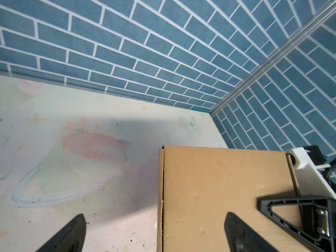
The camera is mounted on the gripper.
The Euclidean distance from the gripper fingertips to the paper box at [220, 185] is 5.8 in.
